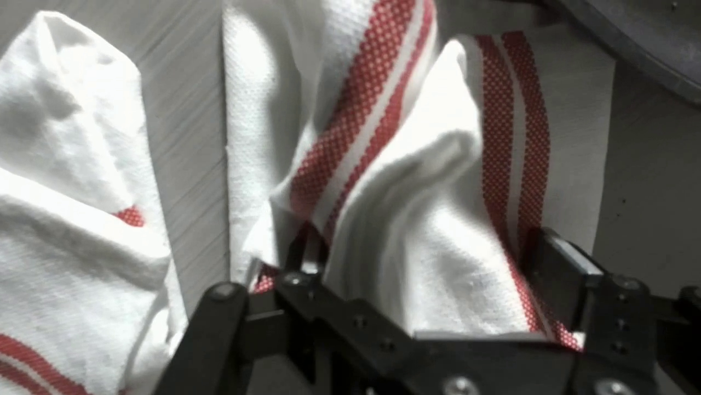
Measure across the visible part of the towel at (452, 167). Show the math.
Real span: about 15.5 cm
Edge pixels: (227, 151), (602, 179)
Apparent span = sqrt((602 - 227)^2 + (179 - 151)^2) = 376 px
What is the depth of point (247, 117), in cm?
16.1
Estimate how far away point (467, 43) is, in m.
0.14
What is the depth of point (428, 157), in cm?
12.7
